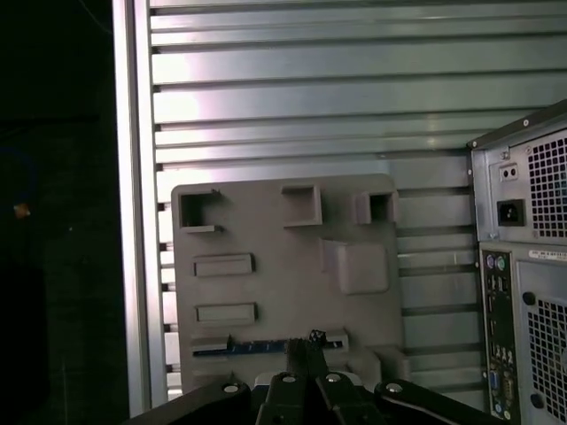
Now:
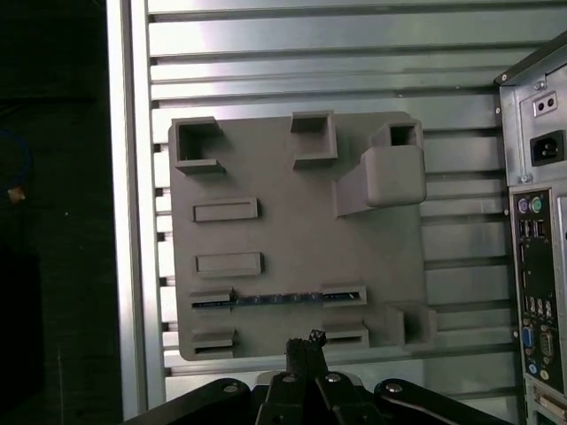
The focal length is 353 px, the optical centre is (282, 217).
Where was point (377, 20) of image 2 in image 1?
[361, 89]
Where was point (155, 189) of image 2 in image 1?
[159, 245]
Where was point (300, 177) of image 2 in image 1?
[291, 235]
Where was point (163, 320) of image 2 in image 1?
[167, 362]
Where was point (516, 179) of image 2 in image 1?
[486, 234]
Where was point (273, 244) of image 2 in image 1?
[266, 295]
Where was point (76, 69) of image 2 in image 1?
[80, 89]
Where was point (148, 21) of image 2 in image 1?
[153, 91]
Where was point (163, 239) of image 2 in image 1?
[167, 289]
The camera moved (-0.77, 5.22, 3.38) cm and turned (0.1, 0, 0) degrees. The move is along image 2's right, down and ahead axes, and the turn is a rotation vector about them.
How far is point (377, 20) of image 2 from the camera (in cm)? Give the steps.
Same point in image 1: (361, 89)
Lens distortion: small
With the camera's turn undone = (361, 89) rotated by (-0.1, 0, 0) degrees = (361, 90)
Parallax in y = 90 - 20 = 70 px
Pixels from centre = 90 - 217 = -127 px
Depth = (focal length × move down - pixels from centre × move ahead) / parallax = (353 × 5.22 - (-127) × 3.38) / 70 = (1842.66 - (-429.26)) / 70 = 2271.92 / 70 = 32.5 cm
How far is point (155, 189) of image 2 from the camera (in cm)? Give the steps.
Same point in image 1: (159, 245)
Lens distortion: small
With the camera's turn undone = (159, 245) rotated by (-0.1, 0, 0) degrees = (159, 246)
Parallax in y = 246 - 189 = 57 px
Pixels from centre = 246 - 217 = 29 px
Depth = (focal length × move down - pixels from centre × move ahead) / parallax = (353 × 5.22 - 29 × 3.38) / 57 = (1842.66 - 98.02) / 57 = 1744.64 / 57 = 30.6 cm
